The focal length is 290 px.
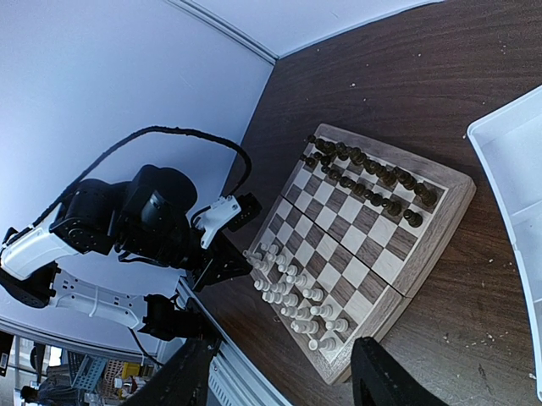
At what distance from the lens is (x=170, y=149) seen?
0.72 meters

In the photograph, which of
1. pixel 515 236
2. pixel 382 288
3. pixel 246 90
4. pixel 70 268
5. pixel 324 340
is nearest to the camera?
pixel 515 236

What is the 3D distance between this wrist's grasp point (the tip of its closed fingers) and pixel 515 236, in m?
0.22

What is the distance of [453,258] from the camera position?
26.0cm

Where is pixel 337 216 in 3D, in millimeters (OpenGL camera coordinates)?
(84, -22, -381)

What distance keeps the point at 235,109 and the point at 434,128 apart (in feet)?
1.99

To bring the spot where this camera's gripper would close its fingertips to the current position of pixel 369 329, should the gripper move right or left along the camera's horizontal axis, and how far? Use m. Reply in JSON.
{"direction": "right", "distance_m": 0.102}

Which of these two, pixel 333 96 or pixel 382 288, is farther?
pixel 333 96

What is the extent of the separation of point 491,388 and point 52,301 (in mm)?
625

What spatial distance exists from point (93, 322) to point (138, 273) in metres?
0.20

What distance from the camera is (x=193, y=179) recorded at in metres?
0.77

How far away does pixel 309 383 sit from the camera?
33.9 centimetres

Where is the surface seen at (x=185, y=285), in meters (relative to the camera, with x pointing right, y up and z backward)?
(-0.251, -0.236, -0.751)

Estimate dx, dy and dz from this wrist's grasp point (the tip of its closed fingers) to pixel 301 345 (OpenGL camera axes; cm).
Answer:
(3.4, -13.7, -25.5)

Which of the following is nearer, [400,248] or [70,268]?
[400,248]

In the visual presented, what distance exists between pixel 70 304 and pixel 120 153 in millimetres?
392

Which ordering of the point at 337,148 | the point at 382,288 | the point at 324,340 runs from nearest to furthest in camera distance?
the point at 382,288 → the point at 324,340 → the point at 337,148

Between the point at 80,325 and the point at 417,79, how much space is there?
0.96 m

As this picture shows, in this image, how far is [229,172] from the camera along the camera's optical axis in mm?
768

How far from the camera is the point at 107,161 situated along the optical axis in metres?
0.63

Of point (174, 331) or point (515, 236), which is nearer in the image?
point (515, 236)

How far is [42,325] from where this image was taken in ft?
1.82

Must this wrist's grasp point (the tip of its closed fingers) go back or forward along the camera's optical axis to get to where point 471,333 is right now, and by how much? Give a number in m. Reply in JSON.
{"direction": "forward", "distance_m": 0.123}

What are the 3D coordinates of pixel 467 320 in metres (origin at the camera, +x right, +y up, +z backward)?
(0.190, -0.119, -0.224)

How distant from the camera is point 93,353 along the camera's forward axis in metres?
0.63

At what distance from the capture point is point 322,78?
1.880 ft

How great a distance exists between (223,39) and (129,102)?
0.34m
